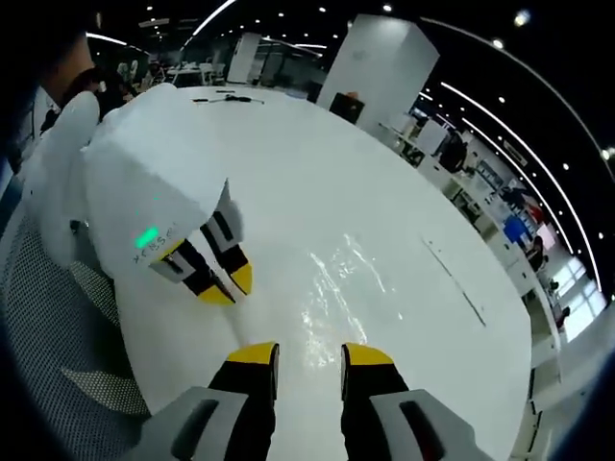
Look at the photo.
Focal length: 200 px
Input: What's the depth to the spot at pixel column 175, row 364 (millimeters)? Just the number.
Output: 139
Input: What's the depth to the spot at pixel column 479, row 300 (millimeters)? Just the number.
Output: 393
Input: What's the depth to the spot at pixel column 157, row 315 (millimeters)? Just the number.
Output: 161
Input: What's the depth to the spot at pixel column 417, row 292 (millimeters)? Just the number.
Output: 326
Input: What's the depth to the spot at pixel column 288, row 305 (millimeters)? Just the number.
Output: 230
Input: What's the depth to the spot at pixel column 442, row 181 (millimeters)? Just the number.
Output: 1552
